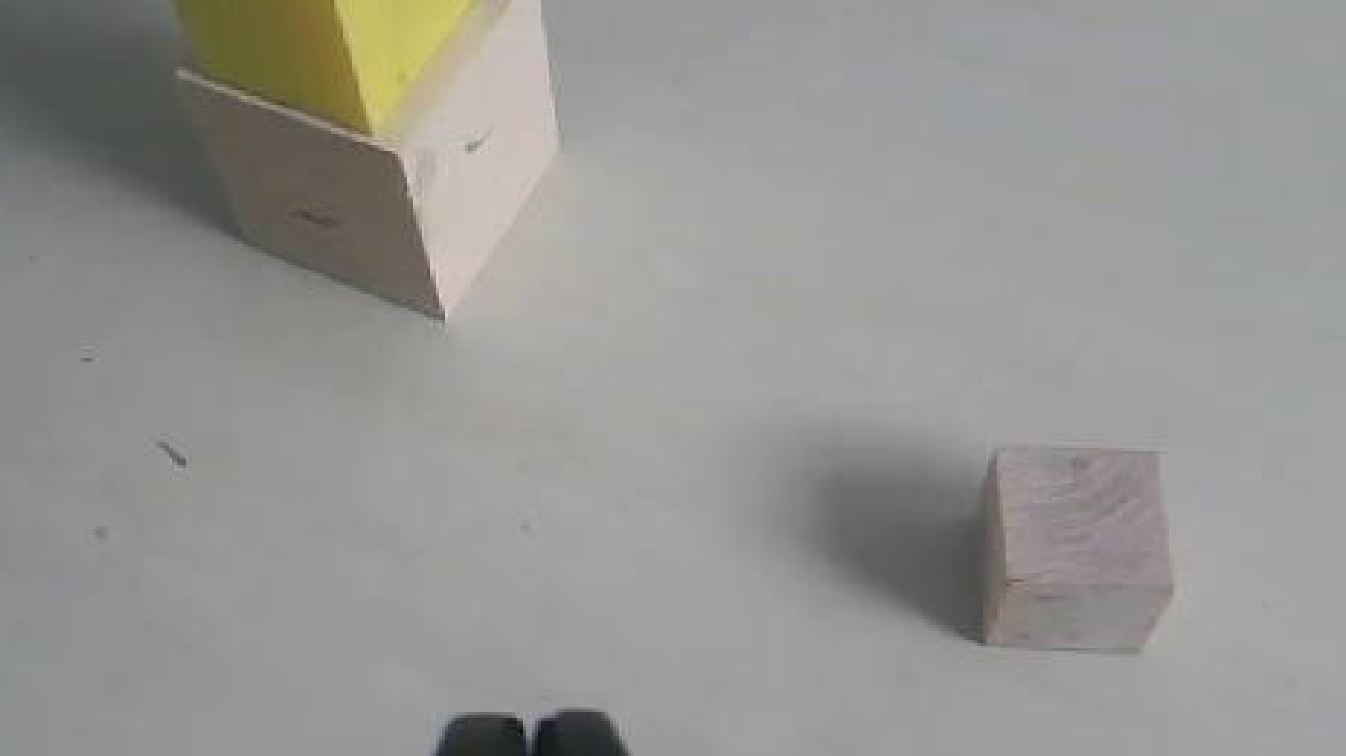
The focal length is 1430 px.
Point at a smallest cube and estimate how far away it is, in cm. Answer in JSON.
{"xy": [1077, 539], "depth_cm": 35.2}
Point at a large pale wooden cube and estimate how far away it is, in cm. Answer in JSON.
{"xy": [396, 210], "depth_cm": 42.1}
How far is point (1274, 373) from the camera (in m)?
0.415
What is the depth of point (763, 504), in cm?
41.4
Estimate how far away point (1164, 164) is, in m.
0.458
